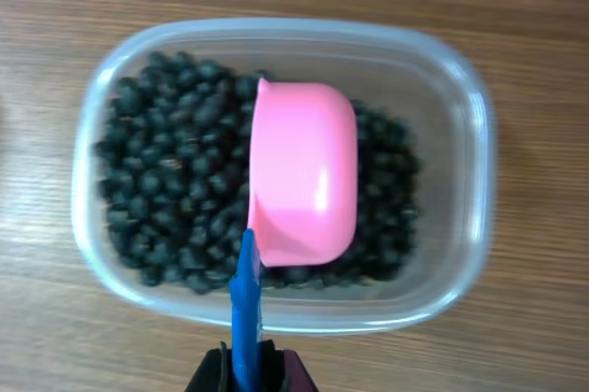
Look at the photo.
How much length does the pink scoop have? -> ~0.063m
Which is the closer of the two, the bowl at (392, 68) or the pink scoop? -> The pink scoop
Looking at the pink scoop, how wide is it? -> ~0.035m
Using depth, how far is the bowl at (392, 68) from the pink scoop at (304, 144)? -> ~0.067m
